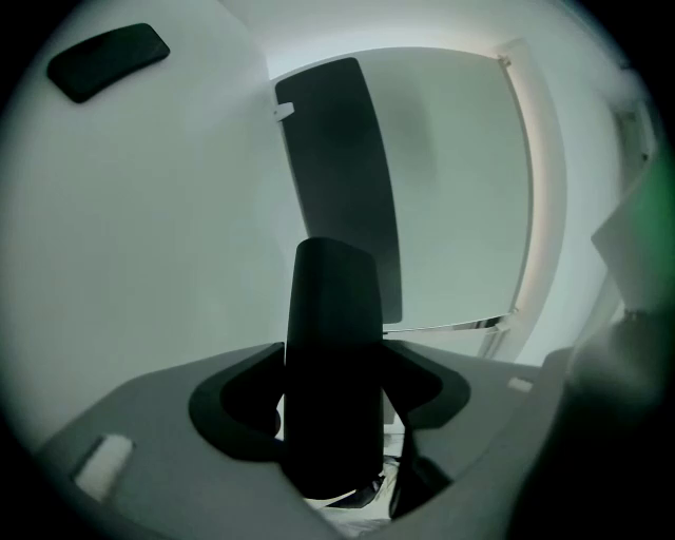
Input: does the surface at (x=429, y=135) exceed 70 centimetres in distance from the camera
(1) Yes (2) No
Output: 2
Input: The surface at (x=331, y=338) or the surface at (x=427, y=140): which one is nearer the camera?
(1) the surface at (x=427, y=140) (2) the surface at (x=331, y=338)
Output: 2
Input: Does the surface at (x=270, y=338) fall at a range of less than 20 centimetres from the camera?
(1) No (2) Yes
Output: 1
